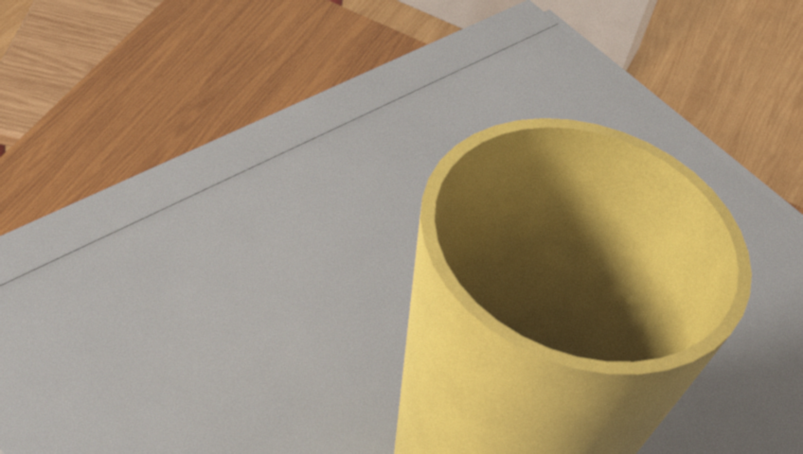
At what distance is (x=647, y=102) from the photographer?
0.490 meters

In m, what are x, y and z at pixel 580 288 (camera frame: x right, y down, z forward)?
(0.045, 0.016, 0.347)

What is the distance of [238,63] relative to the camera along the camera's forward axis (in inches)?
53.78

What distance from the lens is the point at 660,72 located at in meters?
2.831

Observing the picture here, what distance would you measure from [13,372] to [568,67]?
22.8 cm

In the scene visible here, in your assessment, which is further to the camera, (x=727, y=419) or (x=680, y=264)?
(x=727, y=419)

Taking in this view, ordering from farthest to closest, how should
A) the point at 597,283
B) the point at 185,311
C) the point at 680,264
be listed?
the point at 185,311
the point at 597,283
the point at 680,264

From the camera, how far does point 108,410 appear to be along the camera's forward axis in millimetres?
367

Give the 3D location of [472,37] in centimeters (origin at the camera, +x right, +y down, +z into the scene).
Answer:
(2.5, -6.8, 49.7)

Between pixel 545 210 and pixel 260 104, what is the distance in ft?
3.343

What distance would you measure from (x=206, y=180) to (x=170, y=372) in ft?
0.241

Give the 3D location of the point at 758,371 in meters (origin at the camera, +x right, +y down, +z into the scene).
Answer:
(0.107, 0.043, 0.415)

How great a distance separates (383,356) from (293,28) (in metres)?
1.055

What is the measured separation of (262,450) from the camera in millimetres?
366

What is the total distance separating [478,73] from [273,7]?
0.978 metres

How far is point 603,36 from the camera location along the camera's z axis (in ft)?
8.777

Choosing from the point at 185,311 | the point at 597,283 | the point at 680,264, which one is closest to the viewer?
the point at 680,264

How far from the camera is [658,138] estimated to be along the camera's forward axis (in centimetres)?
47.8

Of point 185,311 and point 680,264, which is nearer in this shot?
point 680,264

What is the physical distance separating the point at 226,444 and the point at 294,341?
0.040 meters

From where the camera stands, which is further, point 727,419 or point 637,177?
point 727,419

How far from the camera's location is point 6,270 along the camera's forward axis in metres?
0.391

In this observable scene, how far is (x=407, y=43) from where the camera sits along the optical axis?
4.698ft
